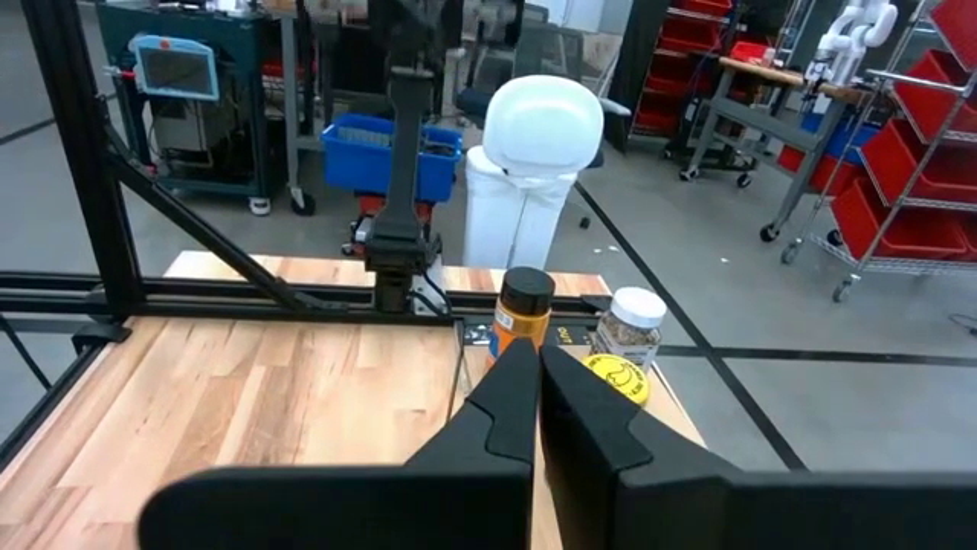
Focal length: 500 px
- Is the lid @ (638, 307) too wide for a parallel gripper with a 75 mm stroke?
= no
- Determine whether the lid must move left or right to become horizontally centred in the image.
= left
